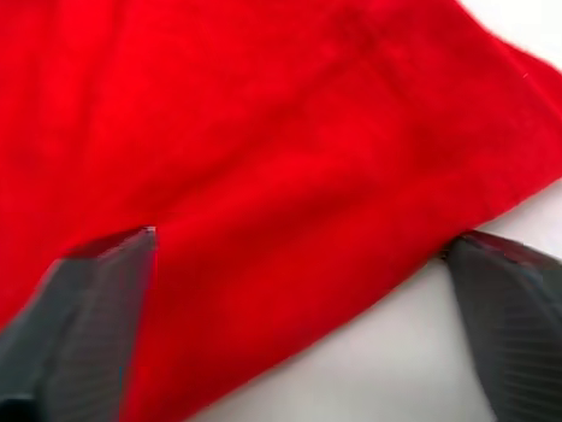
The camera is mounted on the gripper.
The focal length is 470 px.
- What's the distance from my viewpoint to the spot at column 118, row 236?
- The depth is 3.6 in.
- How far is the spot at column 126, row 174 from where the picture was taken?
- 4.8 in, roughly.
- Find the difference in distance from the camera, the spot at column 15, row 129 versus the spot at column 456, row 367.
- 2.2 in farther.
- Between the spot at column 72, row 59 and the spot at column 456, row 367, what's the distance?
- Close to 5.4 in.
